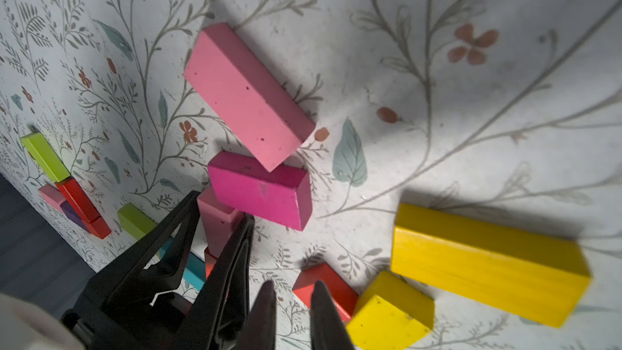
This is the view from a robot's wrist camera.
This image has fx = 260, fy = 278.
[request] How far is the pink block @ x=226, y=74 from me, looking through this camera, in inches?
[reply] Looks like 4.4 in.
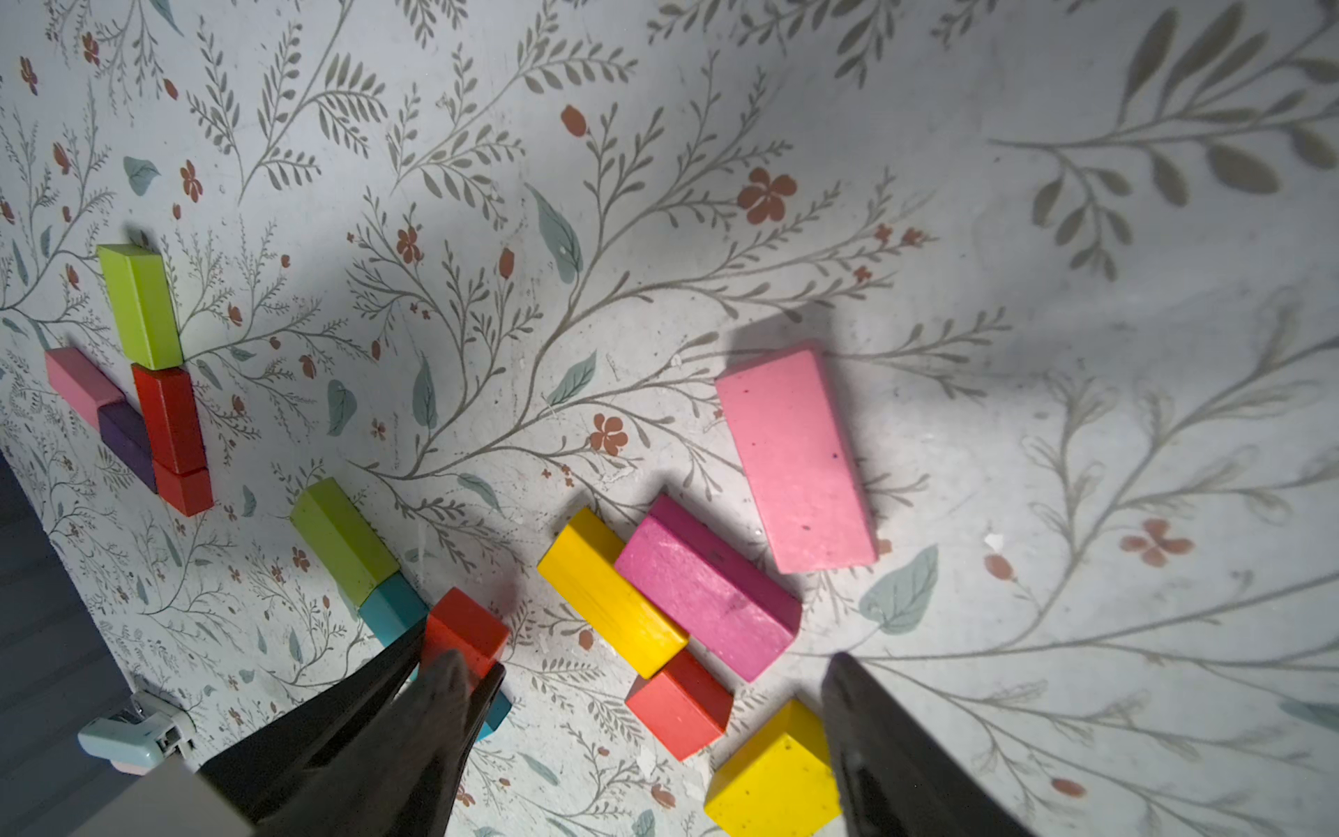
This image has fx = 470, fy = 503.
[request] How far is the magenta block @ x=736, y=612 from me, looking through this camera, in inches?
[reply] Looks like 6.1 in.
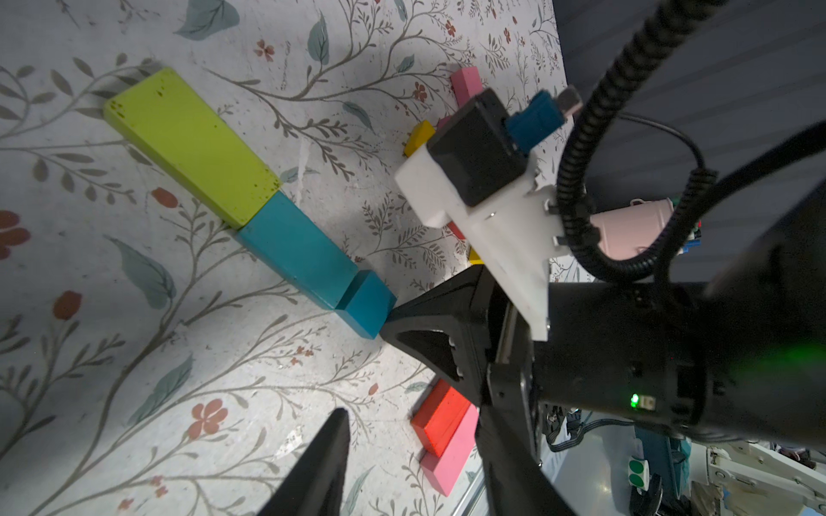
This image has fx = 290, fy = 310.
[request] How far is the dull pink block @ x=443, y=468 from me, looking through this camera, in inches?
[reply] Looks like 8.4 in.
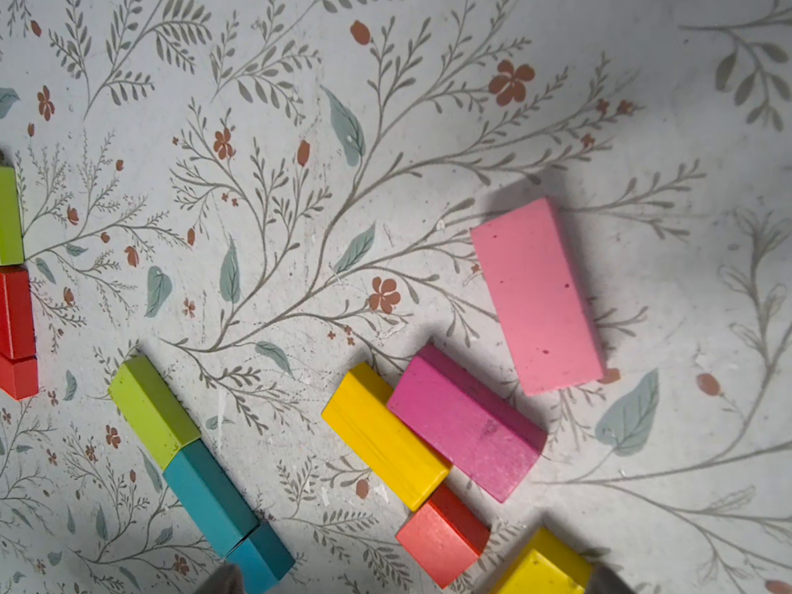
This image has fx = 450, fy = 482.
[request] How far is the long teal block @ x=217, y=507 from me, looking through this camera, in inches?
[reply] Looks like 10.1 in.
